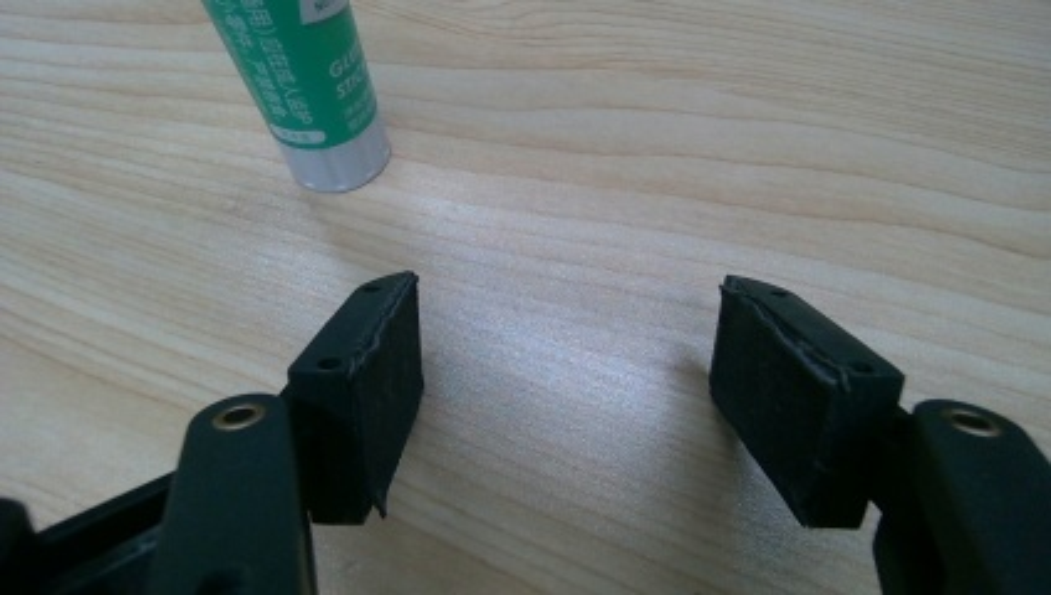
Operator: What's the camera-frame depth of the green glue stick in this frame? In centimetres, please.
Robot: approximately 9.9 centimetres
